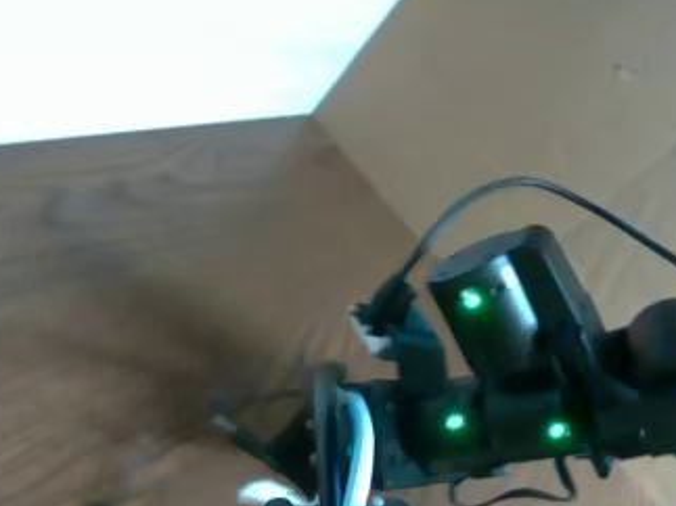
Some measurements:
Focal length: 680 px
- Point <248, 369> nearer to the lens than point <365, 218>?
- yes
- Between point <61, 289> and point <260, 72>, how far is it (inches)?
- 17.0 in
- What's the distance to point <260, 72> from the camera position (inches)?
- 35.0 in
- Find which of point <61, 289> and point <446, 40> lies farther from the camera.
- point <446, 40>
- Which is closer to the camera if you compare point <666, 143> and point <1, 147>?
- point <1, 147>
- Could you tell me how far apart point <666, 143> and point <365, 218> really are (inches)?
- 16.1 in
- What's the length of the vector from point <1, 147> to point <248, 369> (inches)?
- 12.2 in
